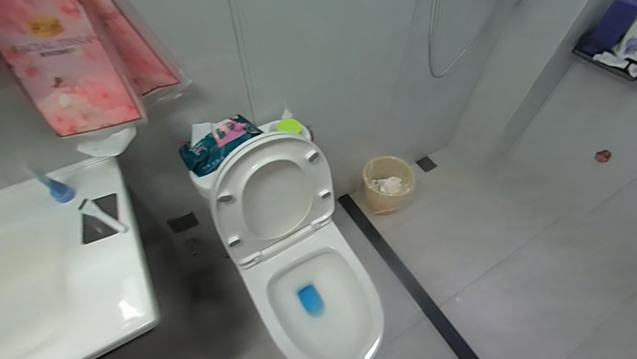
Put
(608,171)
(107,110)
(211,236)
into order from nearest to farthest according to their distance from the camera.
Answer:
1. (107,110)
2. (211,236)
3. (608,171)

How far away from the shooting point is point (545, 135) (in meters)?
1.616

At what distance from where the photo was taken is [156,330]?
1255 mm

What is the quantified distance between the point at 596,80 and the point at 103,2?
6.027ft

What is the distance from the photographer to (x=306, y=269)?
1200 mm

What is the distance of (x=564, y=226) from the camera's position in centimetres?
155.4

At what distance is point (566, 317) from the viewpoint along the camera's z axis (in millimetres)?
1372

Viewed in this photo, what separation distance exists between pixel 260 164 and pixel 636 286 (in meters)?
1.787

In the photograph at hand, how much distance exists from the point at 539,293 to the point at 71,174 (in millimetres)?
1841

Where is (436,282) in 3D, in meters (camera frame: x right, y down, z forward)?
(0.558, 0.484, 1.456)

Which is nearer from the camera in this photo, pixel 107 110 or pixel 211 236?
pixel 107 110

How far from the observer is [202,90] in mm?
798

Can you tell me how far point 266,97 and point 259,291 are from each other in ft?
2.063

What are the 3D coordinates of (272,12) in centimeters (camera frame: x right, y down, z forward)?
(-12.0, -43.5, 80.4)

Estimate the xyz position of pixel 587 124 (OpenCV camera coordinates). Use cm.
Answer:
(129.1, -26.6, 147.6)

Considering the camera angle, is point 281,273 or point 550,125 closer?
point 281,273

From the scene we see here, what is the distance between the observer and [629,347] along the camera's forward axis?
4.242 ft

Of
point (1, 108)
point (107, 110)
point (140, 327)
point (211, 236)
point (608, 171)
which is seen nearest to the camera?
point (140, 327)

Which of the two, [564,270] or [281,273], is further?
[564,270]

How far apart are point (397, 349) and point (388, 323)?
10.3cm

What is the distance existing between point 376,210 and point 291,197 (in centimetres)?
65.1

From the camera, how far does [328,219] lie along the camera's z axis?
1.118 m

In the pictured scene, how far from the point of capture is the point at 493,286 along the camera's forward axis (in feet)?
4.723
